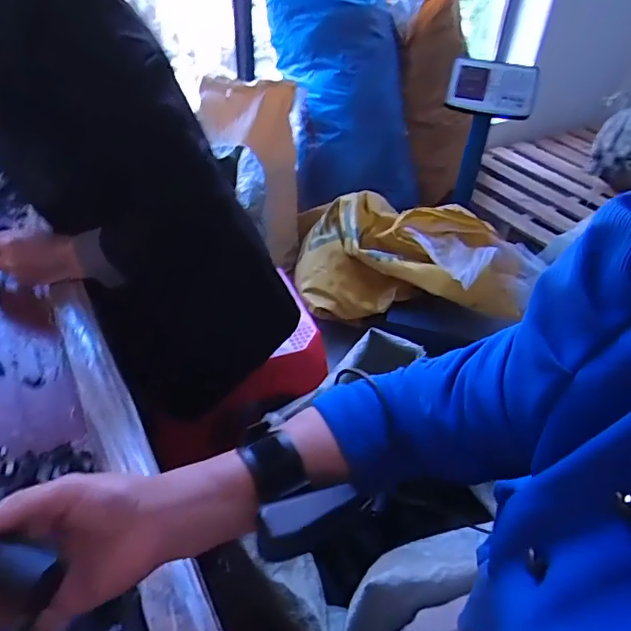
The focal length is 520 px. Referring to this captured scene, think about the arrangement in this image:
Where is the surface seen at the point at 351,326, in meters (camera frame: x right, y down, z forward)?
(0.113, 0.035, 1.624)

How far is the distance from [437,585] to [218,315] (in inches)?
16.27

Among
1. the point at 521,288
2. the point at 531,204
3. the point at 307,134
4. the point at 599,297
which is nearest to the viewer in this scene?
the point at 599,297

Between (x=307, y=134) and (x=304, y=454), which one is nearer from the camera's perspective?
(x=304, y=454)

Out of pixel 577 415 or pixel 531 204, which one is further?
pixel 531 204

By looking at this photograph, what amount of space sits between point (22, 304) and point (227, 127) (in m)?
1.117

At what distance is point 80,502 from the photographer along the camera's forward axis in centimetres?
29.7

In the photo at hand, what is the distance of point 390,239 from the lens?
1.514 m

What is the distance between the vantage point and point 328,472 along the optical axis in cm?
35.5

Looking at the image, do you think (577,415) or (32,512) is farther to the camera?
(32,512)

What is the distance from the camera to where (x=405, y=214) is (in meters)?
1.534

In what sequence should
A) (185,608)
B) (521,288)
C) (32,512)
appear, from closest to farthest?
(32,512)
(185,608)
(521,288)

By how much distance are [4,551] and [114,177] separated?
410mm

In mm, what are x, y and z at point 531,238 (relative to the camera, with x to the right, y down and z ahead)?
(797, -284, 1935)

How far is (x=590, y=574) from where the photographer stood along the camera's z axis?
8.81 inches

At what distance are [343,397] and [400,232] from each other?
1176 millimetres

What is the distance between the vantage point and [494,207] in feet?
7.250

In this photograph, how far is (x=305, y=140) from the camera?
191.7 cm

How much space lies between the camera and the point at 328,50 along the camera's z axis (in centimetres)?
167.2

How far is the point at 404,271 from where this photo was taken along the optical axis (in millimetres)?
1465

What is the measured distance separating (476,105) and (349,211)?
0.535 meters

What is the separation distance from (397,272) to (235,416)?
0.720m

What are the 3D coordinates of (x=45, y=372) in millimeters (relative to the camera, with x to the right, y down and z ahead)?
(-299, 63, 579)
